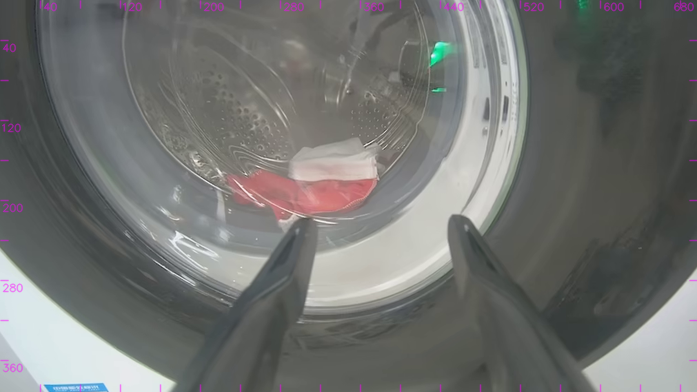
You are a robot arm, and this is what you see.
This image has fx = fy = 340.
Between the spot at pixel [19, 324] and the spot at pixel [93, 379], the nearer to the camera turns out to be the spot at pixel [19, 324].
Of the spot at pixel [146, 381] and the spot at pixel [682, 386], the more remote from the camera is the spot at pixel [682, 386].
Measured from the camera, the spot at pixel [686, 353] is 567 millimeters away.
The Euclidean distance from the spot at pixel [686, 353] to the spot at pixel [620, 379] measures 178 millimeters.
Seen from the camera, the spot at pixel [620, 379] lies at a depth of 534 millimeters.
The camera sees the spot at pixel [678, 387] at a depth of 515 millimeters.
